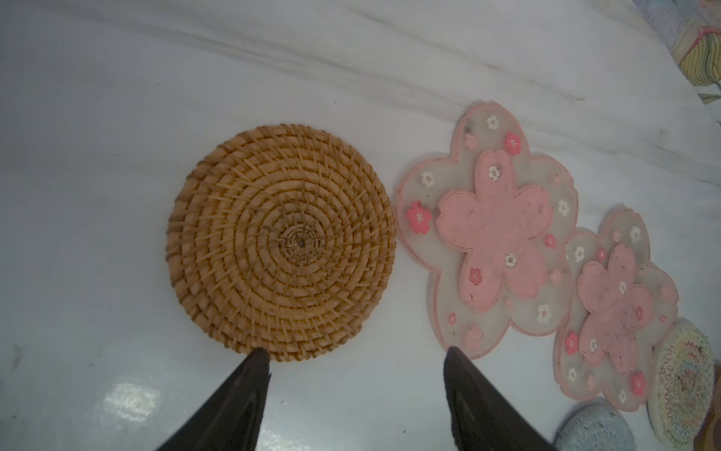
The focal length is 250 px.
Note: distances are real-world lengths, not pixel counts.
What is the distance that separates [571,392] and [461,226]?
6.02 inches

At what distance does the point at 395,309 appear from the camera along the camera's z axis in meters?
0.145

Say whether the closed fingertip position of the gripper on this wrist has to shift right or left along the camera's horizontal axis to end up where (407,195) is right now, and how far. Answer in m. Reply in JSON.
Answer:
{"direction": "right", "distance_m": 0.031}

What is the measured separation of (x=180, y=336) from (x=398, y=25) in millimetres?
192

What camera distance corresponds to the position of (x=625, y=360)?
0.211 meters

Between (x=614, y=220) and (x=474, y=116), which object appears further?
(x=614, y=220)

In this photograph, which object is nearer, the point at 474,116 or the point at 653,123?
the point at 474,116

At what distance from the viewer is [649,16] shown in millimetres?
266

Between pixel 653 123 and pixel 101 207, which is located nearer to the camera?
pixel 101 207

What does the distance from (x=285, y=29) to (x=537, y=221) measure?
7.84 inches

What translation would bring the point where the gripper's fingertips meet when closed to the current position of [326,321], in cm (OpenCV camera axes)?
(-1.5, -0.2, 3.5)

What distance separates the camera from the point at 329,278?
130mm

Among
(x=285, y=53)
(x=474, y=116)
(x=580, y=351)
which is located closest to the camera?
(x=285, y=53)

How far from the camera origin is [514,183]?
0.584 feet

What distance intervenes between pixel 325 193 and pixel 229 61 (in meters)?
0.074

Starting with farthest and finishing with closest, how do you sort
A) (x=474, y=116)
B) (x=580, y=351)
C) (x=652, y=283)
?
(x=652, y=283) → (x=580, y=351) → (x=474, y=116)

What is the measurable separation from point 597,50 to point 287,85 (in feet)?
0.878

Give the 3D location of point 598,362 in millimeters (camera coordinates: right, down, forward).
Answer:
(192, 106, 201)

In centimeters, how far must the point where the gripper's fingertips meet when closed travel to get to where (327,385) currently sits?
5.0

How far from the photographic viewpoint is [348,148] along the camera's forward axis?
0.135 metres

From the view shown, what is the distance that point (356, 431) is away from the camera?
135 mm

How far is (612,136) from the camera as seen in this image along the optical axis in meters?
0.219

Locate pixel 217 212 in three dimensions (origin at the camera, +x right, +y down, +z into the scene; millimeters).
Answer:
(-62, -3, 114)

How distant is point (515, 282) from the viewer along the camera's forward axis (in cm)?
17.4

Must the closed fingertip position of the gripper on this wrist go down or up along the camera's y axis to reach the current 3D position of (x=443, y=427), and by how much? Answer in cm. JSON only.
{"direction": "down", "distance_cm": 6.7}

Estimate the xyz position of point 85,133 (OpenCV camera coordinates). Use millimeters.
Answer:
(-110, -32, 102)

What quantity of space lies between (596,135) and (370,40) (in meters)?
0.206
